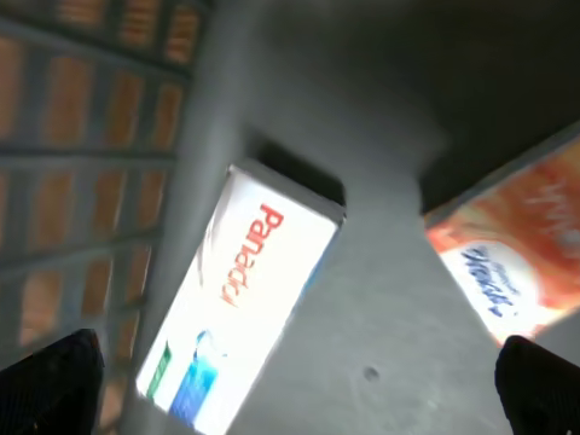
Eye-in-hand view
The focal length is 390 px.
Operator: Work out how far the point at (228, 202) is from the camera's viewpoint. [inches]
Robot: I'd estimate 6.6 in.
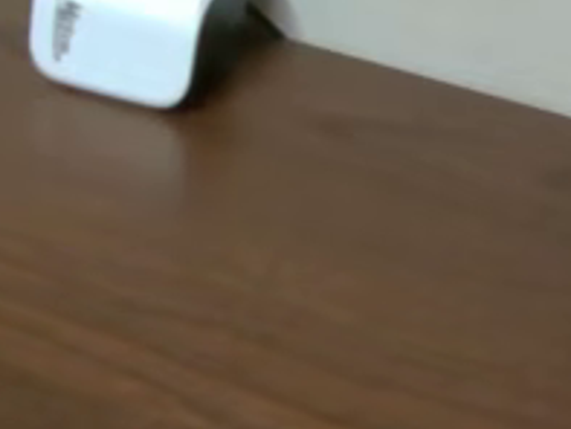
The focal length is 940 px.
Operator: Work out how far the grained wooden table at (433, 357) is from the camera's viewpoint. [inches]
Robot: I'd estimate 14.7 in.
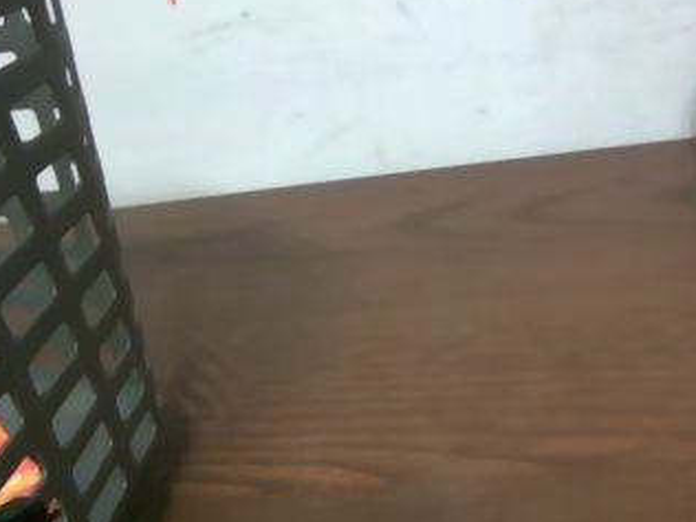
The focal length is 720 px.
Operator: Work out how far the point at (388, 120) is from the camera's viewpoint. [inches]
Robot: I'd estimate 23.2 in.
